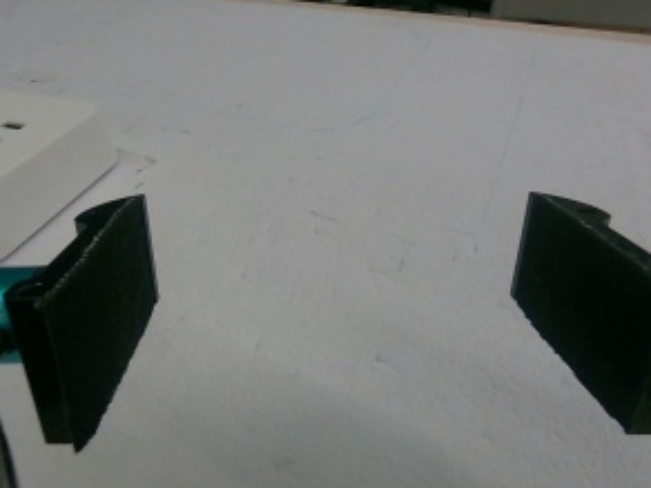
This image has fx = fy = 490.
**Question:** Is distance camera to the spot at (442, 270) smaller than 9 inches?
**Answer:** Yes.

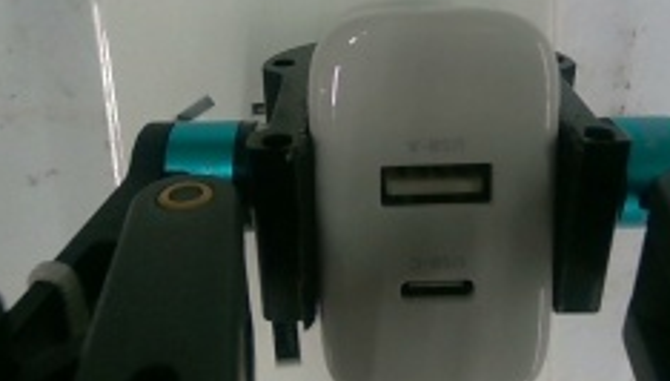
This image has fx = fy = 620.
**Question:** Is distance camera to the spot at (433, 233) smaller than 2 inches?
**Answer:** No.

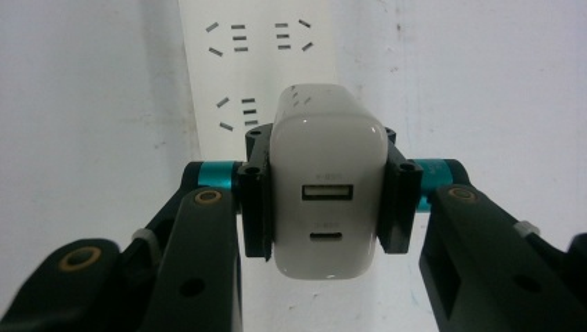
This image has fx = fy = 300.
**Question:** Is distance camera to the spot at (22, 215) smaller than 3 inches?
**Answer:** No.

